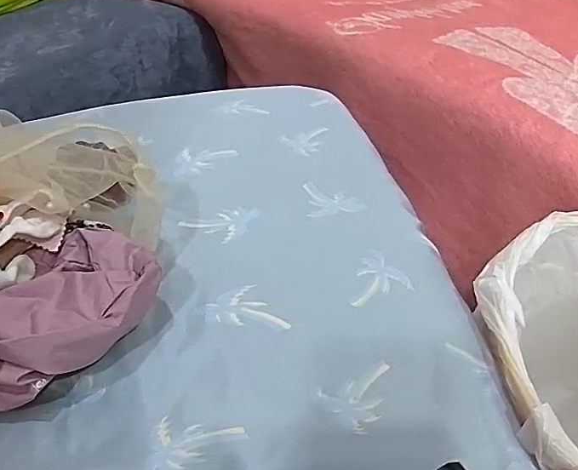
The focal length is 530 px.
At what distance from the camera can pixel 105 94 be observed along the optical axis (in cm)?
73.9

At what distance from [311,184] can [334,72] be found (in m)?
0.237

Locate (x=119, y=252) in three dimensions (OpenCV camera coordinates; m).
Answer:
(-0.097, 0.009, 0.290)

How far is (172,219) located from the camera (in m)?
0.385

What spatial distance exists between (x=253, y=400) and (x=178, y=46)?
66.8cm

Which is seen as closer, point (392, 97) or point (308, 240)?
point (308, 240)

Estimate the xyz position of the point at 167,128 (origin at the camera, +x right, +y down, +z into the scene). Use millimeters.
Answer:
(-113, -103, 485)

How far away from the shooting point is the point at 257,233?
374 mm

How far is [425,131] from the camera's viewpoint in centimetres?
52.6

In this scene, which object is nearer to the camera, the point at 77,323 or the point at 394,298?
the point at 77,323

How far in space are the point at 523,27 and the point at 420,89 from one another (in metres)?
0.280

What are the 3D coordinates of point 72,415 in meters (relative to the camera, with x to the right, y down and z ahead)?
(-0.118, 0.098, 0.258)

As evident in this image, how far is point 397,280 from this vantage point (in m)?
0.343

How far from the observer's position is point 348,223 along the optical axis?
38.3cm

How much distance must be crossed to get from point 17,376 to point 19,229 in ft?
0.280

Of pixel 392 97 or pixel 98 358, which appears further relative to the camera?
pixel 392 97

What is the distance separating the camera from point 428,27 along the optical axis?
0.595m

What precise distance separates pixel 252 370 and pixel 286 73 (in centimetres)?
48.4

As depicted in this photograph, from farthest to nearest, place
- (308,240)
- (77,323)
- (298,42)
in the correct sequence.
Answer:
1. (298,42)
2. (308,240)
3. (77,323)

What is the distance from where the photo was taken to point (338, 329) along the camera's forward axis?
311 millimetres

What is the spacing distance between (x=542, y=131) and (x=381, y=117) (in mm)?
186

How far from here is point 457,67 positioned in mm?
504

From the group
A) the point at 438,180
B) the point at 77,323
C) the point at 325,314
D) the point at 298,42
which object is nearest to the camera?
the point at 77,323
